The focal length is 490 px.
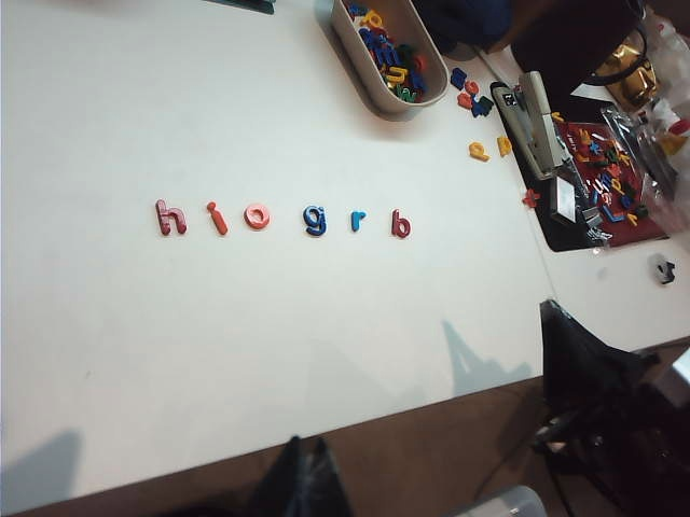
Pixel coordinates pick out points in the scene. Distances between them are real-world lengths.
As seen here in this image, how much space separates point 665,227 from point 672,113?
0.980ft

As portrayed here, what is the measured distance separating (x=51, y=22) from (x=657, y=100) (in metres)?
1.07

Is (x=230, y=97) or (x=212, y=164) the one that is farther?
(x=230, y=97)

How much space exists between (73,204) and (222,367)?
0.18 m

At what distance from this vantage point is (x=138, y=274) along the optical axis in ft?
1.35

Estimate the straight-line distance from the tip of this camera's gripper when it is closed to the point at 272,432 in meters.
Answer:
0.35

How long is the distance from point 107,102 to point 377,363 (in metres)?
0.36

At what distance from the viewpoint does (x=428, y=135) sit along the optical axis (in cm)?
66.2

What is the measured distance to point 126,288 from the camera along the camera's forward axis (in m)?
0.40

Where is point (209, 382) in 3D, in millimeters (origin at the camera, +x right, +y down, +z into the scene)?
(-121, 103, 410)

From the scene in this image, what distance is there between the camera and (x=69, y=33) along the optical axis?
454 millimetres

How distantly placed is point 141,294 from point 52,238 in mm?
79

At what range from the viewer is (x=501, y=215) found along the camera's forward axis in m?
0.68

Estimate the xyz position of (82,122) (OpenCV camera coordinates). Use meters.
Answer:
(-0.238, -0.121, 0.432)

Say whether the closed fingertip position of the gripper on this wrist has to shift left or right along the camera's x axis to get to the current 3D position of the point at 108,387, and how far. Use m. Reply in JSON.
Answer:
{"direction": "left", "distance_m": 0.177}

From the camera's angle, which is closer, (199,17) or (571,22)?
(199,17)

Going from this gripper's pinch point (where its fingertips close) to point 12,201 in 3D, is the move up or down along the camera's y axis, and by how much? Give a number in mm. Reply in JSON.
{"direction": "up", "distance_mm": 83}

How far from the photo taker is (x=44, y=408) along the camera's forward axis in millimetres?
349

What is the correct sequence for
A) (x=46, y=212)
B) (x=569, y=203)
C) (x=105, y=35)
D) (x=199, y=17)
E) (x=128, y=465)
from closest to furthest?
1. (x=128, y=465)
2. (x=46, y=212)
3. (x=105, y=35)
4. (x=199, y=17)
5. (x=569, y=203)

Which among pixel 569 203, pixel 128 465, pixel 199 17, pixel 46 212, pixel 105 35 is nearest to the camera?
pixel 128 465

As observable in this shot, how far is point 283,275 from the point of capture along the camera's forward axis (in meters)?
0.48

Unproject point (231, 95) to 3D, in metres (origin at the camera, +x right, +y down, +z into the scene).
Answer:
(-0.131, -0.175, 0.521)

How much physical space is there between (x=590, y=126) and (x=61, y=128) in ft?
2.71

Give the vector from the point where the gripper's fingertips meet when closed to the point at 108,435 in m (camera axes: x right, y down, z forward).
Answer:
(-0.171, 0.091, 0.267)

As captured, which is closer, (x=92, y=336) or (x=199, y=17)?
(x=92, y=336)

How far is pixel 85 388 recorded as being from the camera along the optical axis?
0.36m

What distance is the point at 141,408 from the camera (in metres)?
0.38
